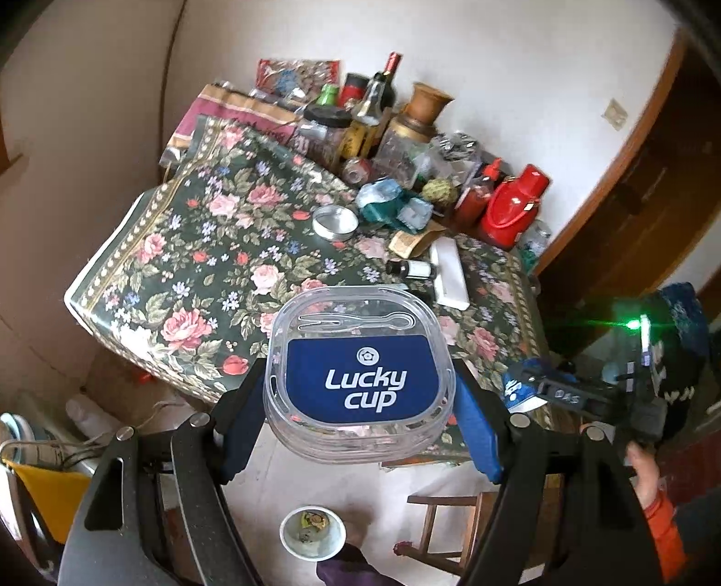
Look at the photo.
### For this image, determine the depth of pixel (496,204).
It's 526 millimeters away.

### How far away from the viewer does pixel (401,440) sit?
Estimated at 89 millimeters.

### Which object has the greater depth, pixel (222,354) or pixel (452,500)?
Pixel (452,500) is further away.

